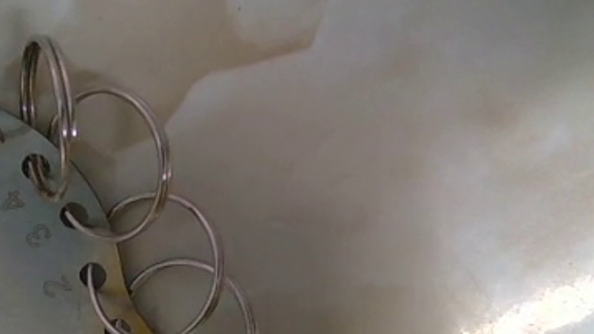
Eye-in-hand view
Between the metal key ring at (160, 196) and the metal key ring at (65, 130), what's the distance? 1.8 cm.
